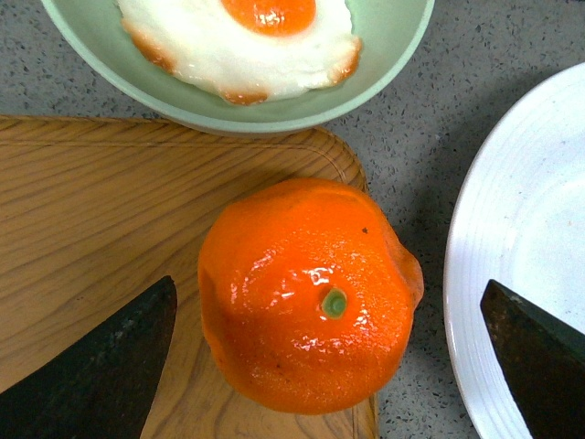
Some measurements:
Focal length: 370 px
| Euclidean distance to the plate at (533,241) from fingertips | 139mm |
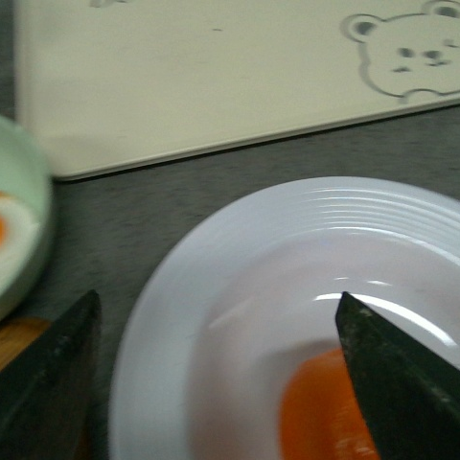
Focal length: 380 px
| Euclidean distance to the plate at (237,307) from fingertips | 92mm |
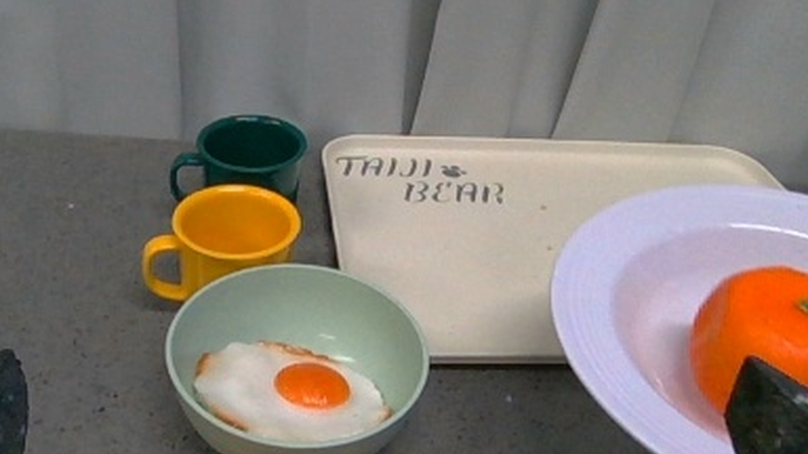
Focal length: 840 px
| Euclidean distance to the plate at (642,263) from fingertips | 371mm |
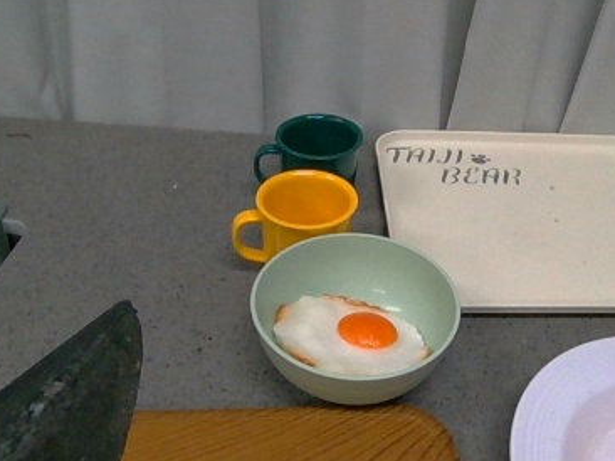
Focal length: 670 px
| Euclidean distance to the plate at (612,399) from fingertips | 367mm |
